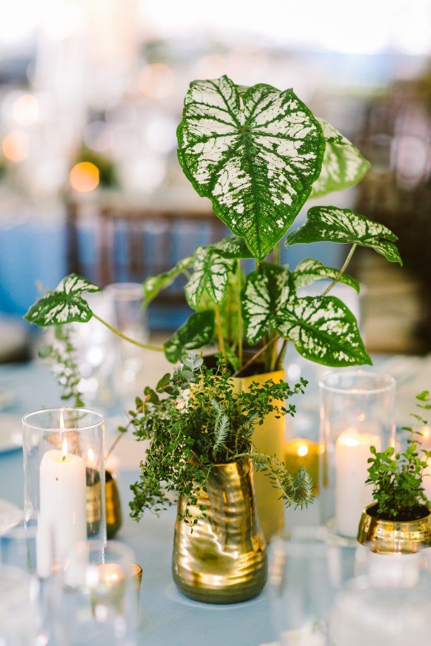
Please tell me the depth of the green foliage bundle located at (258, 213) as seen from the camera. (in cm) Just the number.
105.3

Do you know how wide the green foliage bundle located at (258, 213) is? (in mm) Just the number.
306

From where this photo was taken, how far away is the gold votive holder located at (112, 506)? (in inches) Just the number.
49.4

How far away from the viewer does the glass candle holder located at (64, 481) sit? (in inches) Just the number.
43.4

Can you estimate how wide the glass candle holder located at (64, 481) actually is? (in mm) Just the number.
72

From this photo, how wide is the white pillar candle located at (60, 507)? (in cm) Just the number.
4.1

